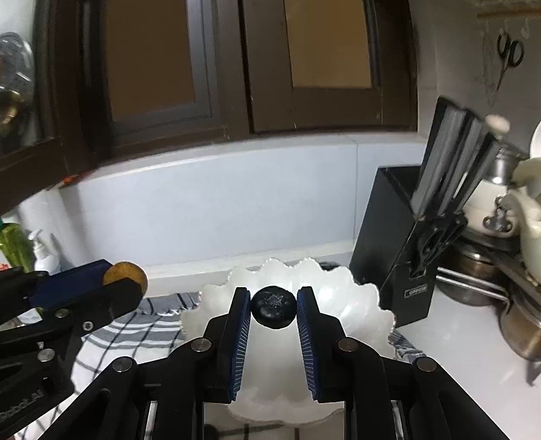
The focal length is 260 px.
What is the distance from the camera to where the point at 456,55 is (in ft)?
1.148

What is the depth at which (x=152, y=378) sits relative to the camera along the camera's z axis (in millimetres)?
66

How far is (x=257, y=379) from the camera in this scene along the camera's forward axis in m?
0.302

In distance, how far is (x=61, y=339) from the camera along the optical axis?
0.231 feet

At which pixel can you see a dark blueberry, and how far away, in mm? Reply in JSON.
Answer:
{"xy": [273, 308], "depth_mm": 121}

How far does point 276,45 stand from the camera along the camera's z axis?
0.395 metres

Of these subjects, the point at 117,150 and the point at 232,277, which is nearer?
the point at 232,277

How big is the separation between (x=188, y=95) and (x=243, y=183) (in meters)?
0.243

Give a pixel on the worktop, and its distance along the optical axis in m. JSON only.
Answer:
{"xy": [458, 340], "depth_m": 0.305}

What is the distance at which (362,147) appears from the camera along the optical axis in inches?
16.88

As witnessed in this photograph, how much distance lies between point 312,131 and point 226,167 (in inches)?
7.01

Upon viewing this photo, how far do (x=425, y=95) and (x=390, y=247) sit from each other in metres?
0.354

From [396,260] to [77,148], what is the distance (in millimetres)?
543

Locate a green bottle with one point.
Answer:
(8, 248)

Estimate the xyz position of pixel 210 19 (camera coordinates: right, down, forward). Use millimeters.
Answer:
(-124, -408, 417)

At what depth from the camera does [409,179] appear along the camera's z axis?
308 millimetres

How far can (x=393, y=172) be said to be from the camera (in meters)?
0.323

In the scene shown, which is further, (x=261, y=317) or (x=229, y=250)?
(x=229, y=250)

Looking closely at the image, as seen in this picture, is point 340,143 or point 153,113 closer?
point 340,143

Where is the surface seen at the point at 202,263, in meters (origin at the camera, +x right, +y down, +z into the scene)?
(-0.127, 0.081, 0.479)
